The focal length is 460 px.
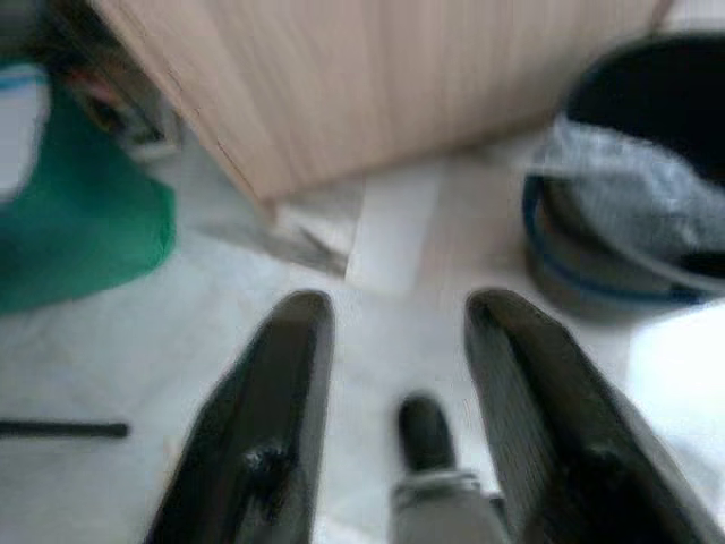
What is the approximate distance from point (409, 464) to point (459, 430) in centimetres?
8.8

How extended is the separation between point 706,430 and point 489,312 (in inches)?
27.47

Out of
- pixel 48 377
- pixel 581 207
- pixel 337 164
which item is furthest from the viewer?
pixel 48 377

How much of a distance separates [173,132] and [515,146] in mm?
640

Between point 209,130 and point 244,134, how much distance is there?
0.137 ft

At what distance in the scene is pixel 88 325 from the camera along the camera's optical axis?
2.732 feet

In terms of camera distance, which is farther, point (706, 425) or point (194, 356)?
point (194, 356)

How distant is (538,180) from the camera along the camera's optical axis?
1.760 ft

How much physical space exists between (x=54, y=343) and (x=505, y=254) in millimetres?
829

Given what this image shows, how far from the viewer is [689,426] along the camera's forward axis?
0.603 meters

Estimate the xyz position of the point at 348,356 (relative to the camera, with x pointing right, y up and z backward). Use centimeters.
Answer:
(-3.1, -13.1, -68.7)

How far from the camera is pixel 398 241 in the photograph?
2.449 feet

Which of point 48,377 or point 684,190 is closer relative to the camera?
point 684,190

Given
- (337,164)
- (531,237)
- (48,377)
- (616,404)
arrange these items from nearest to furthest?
(616,404) < (531,237) < (337,164) < (48,377)

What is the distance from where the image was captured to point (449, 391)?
65.3 centimetres

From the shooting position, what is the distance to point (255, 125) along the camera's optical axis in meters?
0.536

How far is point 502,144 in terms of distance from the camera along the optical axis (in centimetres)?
80.5

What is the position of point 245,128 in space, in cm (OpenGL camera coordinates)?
(-14.6, 16.7, -53.7)

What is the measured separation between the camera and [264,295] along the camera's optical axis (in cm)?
74.5

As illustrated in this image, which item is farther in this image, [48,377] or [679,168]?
[48,377]

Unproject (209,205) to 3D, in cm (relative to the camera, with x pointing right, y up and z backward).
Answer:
(-29.1, 11.6, -82.4)

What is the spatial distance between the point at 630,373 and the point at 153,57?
0.693 meters

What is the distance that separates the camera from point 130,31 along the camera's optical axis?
38.3 centimetres
